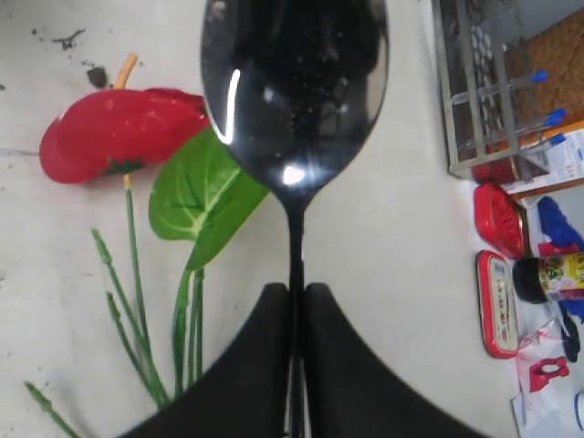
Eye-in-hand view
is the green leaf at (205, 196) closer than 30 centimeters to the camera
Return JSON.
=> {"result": true}
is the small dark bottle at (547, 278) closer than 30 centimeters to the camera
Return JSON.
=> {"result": false}
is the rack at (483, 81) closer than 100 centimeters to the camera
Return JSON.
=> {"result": true}
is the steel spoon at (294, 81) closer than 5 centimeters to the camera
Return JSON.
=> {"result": false}
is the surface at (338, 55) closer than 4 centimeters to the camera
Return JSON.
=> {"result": false}
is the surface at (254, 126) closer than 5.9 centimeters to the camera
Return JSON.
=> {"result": false}
